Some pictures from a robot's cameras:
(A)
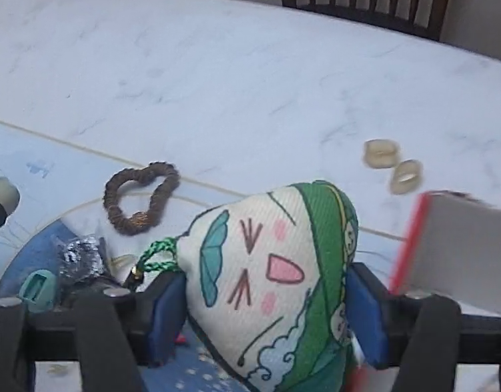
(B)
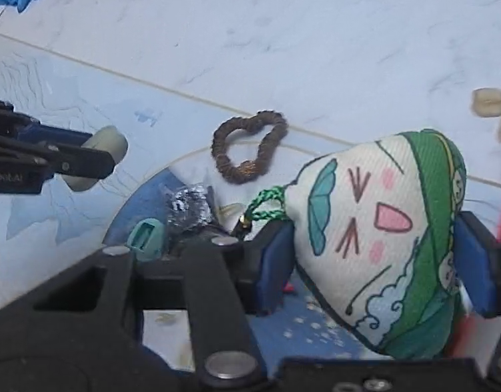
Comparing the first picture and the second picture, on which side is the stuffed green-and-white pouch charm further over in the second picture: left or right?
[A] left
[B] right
[B] right
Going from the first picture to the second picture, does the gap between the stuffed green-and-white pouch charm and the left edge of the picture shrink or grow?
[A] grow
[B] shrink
[A] grow
